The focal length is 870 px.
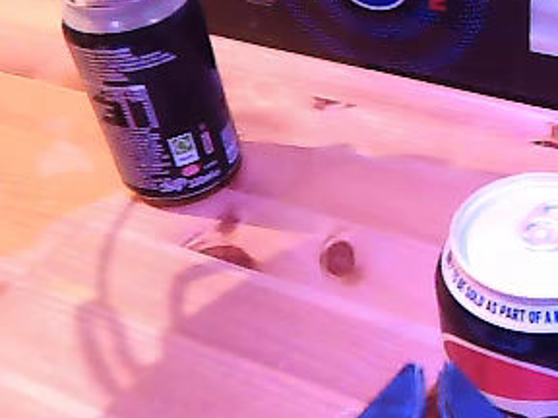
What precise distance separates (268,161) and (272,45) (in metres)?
0.123

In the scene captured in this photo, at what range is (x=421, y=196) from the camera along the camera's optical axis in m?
0.448

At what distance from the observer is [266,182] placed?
18.99 inches

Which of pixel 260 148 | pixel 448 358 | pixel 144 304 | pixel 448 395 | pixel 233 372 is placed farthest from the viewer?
pixel 260 148

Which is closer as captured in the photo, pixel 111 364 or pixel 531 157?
pixel 111 364

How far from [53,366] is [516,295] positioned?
24.3cm

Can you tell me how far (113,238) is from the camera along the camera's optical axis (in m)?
0.471

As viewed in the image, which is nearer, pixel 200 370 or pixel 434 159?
pixel 200 370

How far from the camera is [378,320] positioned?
1.276ft

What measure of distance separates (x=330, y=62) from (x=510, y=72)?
0.128 metres

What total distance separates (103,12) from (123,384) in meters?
0.165

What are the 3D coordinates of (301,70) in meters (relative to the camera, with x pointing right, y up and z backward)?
(0.014, 0.089, -0.564)

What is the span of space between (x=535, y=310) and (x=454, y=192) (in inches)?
8.47

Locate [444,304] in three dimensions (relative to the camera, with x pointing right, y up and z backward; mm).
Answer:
(49, -29, -255)

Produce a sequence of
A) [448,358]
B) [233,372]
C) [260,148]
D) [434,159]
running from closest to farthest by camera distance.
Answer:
1. [448,358]
2. [233,372]
3. [434,159]
4. [260,148]

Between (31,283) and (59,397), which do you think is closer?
(59,397)

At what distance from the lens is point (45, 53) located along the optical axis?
0.642 meters

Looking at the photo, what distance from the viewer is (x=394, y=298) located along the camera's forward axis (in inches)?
15.64

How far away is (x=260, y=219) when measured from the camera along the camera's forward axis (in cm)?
45.9

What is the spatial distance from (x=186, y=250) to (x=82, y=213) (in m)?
0.073

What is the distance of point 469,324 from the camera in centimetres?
24.5

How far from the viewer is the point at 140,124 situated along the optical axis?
0.446 m

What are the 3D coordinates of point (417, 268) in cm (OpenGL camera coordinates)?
(6.5, -2.8, -40.9)
